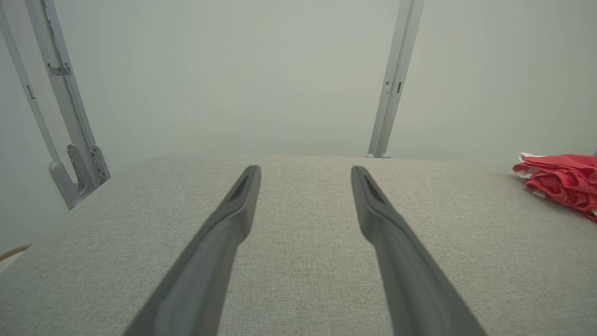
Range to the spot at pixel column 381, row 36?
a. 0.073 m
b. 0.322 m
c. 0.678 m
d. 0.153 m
c
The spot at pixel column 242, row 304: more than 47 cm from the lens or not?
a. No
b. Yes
a
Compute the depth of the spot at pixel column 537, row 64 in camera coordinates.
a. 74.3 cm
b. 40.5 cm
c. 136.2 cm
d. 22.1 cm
a
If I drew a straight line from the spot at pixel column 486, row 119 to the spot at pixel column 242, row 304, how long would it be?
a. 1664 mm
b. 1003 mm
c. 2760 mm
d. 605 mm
b
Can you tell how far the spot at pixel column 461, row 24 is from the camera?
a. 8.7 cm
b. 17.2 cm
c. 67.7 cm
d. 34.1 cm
c
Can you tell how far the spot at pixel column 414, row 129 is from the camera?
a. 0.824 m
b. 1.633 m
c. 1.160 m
a
